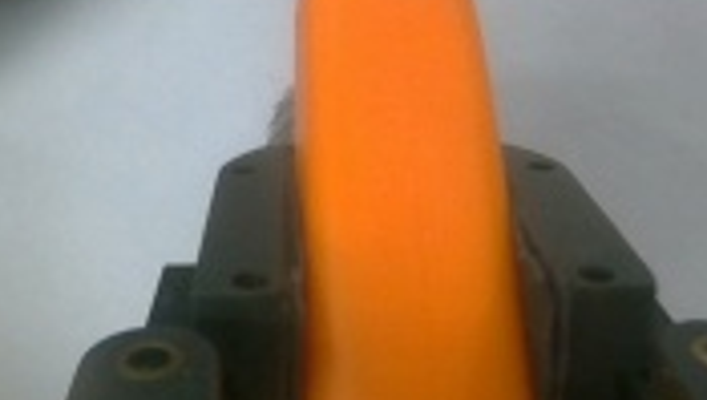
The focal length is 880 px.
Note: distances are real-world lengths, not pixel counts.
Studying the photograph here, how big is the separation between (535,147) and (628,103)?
1.7 centimetres

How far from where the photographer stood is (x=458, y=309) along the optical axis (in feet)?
0.26

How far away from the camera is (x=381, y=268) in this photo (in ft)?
0.27

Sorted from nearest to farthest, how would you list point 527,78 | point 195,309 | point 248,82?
1. point 195,309
2. point 527,78
3. point 248,82

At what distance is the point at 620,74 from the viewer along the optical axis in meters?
0.16

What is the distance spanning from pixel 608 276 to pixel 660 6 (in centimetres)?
9.8

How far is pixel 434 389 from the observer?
0.08 meters

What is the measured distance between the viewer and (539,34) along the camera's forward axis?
0.17 metres

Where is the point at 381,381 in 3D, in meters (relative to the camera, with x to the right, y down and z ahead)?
(0.002, 0.016, 0.077)

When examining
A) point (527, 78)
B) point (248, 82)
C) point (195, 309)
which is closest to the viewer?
point (195, 309)

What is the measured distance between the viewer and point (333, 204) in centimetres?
8.4

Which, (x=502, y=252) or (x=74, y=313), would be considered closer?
(x=502, y=252)

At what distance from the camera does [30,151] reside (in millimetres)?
198

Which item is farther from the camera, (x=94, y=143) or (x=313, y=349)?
(x=94, y=143)

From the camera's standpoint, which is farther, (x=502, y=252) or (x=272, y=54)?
(x=272, y=54)

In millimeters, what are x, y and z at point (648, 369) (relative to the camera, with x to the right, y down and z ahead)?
(24, 14, 74)

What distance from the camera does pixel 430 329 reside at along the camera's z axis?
80 mm

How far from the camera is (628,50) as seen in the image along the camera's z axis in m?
0.16

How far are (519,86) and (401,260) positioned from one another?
88mm

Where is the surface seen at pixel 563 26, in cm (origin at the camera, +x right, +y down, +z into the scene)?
(3.9, -3.2, 16.4)

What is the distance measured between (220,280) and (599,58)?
0.344ft

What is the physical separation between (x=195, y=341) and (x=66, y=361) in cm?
10.7
